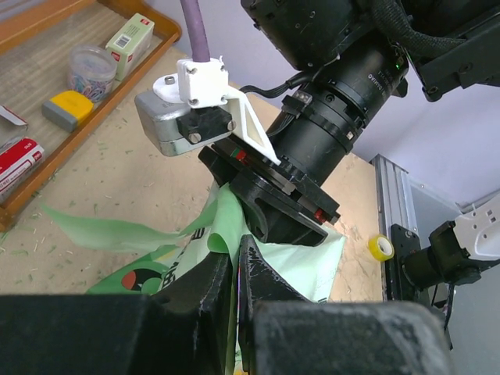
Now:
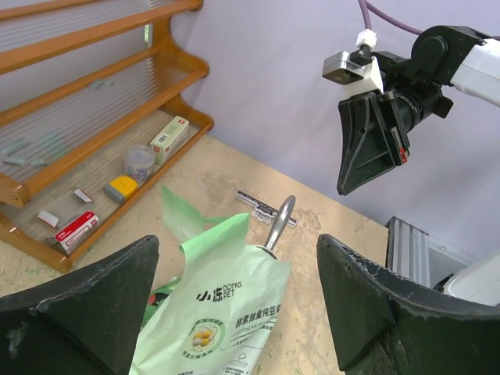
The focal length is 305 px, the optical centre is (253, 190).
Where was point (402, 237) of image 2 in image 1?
[388, 176]
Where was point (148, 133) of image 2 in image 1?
[93, 36]
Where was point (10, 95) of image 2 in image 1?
out of view
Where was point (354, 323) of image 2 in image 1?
on the gripper
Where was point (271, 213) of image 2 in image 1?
hidden
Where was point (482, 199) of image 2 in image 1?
[469, 136]
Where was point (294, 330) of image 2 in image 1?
hidden
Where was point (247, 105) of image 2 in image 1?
[229, 10]
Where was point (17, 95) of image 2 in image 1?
out of view
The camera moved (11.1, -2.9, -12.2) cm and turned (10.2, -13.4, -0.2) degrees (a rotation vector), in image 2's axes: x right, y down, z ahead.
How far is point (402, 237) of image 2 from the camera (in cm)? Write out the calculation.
In image 1: (388, 176)
Lens distortion: small
Corrected for the turn = (388, 176) rotated by (-10.2, 13.4, 0.2) degrees = (487, 233)
Disparity in x = 487 − 402 = 85 px
Pixels from centre = 487 − 253 = 234 px
Depth = (focal length × move right − pixels from centre × move ahead) ÷ disparity = (305 × 11.1 − 234 × (-12.2)) ÷ 85 = (3385.5 − (-2854.8)) ÷ 85 = 6240.3 ÷ 85 = 73.4 cm
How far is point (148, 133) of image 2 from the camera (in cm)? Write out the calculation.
In image 1: (93, 36)
Lens distortion: small
Corrected for the turn = (93, 36) rotated by (-10.2, 13.4, 0.2) degrees = (183, 108)
Disparity in x = 183 − 148 = 35 px
Pixels from centre = 183 − 253 = -70 px
Depth = (focal length × move right − pixels from centre × move ahead) ÷ disparity = (305 × 11.1 − (-70) × (-12.2)) ÷ 35 = (3385.5 − 854) ÷ 35 = 2531.5 ÷ 35 = 72.3 cm
